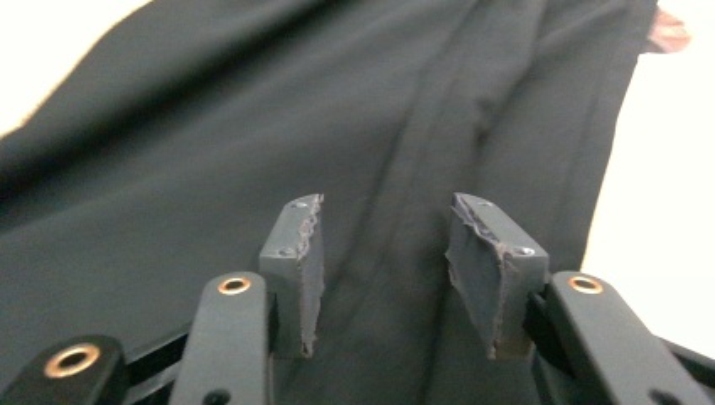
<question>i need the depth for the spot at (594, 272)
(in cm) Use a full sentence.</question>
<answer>Along the camera's viewing axis, the spot at (594, 272) is 11.7 cm out.</answer>
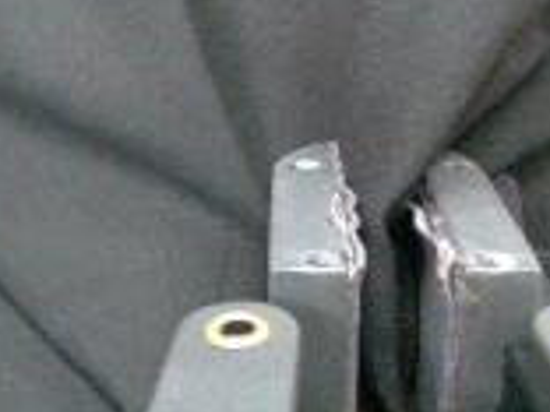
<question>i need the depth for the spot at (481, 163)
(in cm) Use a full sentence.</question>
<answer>Along the camera's viewing axis, the spot at (481, 163) is 11.0 cm out.</answer>
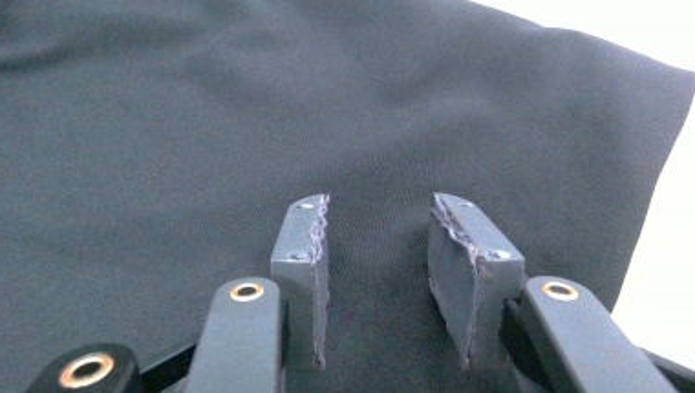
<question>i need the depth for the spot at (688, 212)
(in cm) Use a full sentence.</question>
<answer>Along the camera's viewing axis, the spot at (688, 212) is 12.1 cm out.</answer>
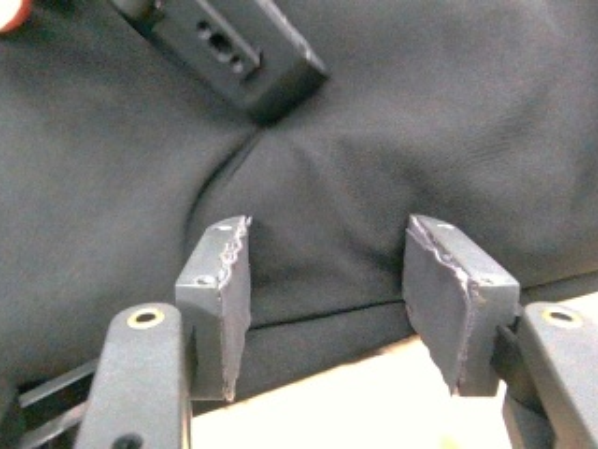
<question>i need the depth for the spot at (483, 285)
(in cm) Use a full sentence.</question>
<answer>Along the camera's viewing axis, the spot at (483, 285) is 6.8 cm out.</answer>
